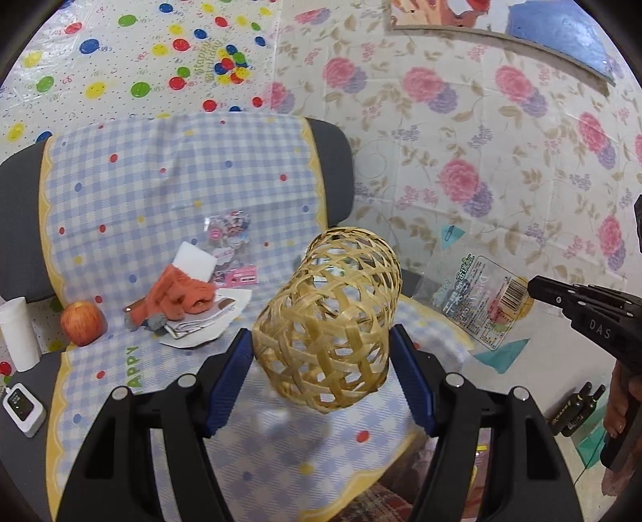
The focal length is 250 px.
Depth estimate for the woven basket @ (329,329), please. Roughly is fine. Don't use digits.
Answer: Ninety-three millimetres
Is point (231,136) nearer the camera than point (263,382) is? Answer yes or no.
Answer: No
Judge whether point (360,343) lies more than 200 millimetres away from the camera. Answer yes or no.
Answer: No
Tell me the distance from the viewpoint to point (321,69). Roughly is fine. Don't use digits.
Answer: Five hundred eighty-one millimetres
